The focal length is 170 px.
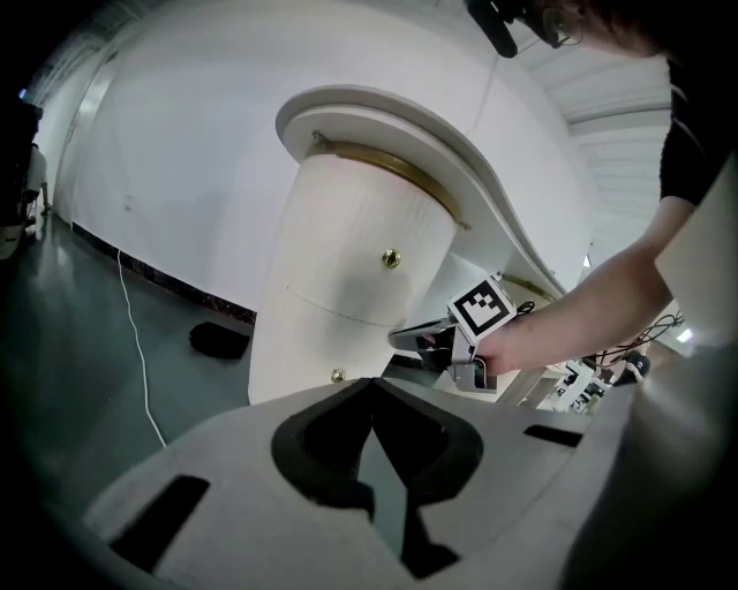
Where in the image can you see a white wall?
(173, 186)

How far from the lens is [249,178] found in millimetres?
599

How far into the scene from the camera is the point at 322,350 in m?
0.296

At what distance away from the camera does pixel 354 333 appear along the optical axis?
11.59 inches

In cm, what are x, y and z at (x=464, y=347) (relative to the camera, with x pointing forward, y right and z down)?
(21.7, 13.1, 7.3)

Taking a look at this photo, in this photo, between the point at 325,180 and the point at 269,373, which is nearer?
the point at 325,180

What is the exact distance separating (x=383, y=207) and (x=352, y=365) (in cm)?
28.1

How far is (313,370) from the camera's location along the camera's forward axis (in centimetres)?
30.7

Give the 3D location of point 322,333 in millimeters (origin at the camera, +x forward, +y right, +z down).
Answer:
(286, -79, 67)

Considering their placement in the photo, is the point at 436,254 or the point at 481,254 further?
the point at 481,254

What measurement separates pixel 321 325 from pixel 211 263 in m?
0.833

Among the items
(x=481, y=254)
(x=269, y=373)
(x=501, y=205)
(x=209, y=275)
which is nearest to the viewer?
(x=501, y=205)

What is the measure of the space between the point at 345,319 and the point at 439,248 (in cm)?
21.5

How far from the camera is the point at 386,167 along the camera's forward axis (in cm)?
21.9

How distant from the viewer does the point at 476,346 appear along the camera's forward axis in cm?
20.5

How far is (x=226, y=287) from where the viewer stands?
0.733 metres

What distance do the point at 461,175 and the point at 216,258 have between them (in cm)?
100.1

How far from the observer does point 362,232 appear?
245mm
